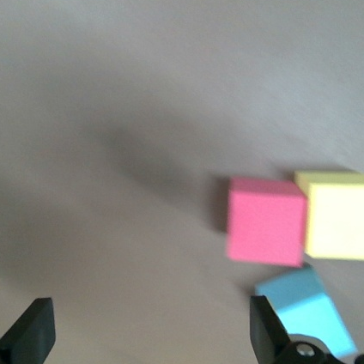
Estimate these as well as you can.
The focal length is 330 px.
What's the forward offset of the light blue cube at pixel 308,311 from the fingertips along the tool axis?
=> 4.4 in.
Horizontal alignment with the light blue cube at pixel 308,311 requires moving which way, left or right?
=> Right.
